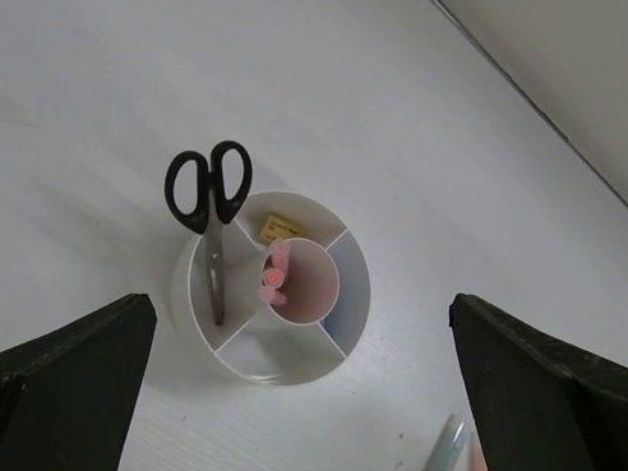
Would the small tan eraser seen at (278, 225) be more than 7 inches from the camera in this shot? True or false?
True.
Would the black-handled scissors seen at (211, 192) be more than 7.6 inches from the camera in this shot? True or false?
True.
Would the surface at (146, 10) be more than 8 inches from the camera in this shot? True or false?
True.
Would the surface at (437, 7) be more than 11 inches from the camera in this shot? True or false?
True.
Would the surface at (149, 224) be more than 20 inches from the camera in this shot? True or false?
False.
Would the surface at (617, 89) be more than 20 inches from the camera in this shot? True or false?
True.
